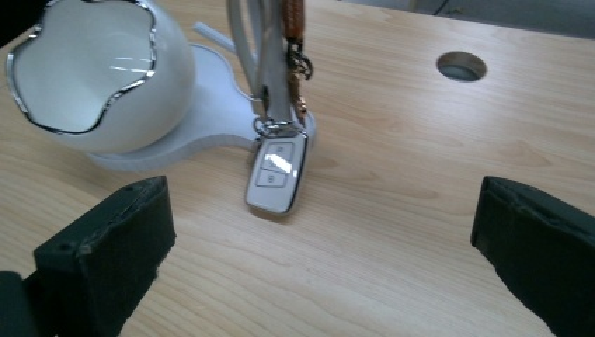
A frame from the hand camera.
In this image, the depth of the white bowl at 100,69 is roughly 28.0 centimeters.
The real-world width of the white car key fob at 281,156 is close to 3.7 centimeters.
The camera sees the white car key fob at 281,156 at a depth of 23.0 centimeters.
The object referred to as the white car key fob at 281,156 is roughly 5.7 centimeters long.
